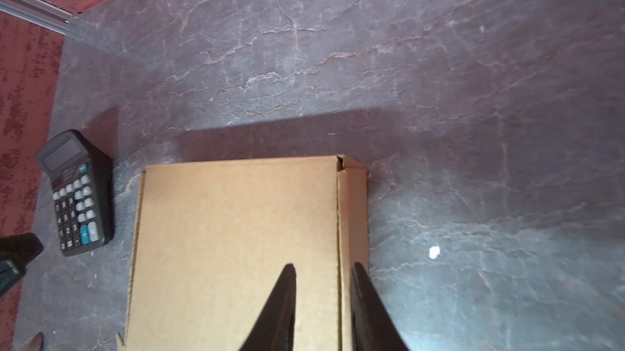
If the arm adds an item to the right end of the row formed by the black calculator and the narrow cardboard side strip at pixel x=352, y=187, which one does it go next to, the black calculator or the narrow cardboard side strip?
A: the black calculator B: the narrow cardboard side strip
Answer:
B
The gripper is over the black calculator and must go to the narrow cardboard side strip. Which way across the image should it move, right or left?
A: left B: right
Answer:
B
